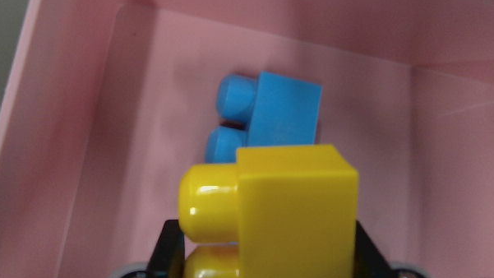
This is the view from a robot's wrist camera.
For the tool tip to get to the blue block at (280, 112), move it 13 mm to the right, 42 mm up and 67 mm forward.
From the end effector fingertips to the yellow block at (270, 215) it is 42 mm.
